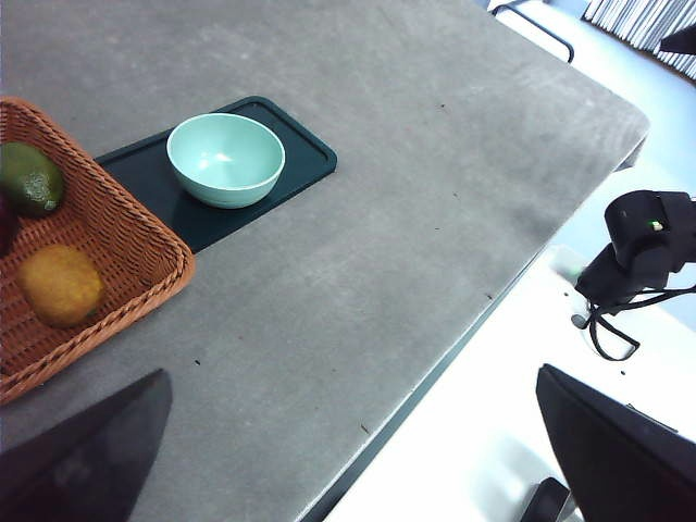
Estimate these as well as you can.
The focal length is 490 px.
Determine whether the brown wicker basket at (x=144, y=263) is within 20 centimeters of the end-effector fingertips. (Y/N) N
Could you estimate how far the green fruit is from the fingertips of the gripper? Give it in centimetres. 44.6
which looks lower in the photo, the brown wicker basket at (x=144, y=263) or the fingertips the fingertips
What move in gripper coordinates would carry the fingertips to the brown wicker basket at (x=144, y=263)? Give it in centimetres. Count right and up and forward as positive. -19.6, -9.0, 32.1
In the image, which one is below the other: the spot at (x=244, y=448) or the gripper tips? the spot at (x=244, y=448)
